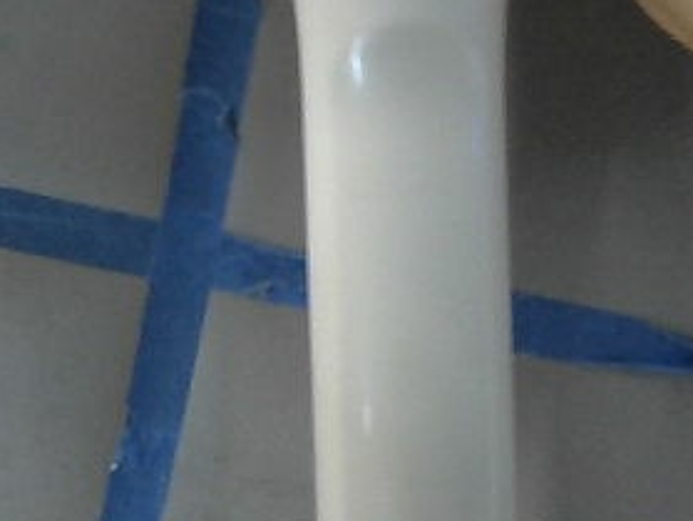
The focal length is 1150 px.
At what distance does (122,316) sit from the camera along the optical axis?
0.616 ft

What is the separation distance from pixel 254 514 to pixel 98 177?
63 millimetres

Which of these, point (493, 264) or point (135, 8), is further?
point (135, 8)

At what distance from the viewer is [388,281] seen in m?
0.125

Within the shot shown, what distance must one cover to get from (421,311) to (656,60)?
7.0cm

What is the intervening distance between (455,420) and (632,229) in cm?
6.6

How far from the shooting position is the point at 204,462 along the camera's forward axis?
0.638 feet

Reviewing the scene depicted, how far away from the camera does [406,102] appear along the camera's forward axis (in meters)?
0.122

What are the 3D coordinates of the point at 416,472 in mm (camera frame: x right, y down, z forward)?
(8, 23, 128)

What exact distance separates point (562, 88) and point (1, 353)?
10.0 centimetres

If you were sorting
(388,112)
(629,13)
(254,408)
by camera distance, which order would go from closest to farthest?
(388,112)
(629,13)
(254,408)

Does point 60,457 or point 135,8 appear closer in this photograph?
point 135,8

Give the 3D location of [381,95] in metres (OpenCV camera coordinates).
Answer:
(0.004, -0.018, 0.122)

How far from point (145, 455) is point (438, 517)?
0.261 ft

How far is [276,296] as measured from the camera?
0.609 ft

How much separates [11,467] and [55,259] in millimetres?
38

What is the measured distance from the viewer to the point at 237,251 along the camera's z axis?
0.603ft

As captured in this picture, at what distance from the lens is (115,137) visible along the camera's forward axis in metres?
0.179

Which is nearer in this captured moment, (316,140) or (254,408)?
(316,140)

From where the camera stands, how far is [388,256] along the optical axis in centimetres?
12.5

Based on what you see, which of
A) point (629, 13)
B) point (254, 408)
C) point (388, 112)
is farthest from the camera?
point (254, 408)

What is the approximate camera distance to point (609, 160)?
6.97 inches

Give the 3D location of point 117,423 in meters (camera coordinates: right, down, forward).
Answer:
(-0.038, 0.027, 0.193)
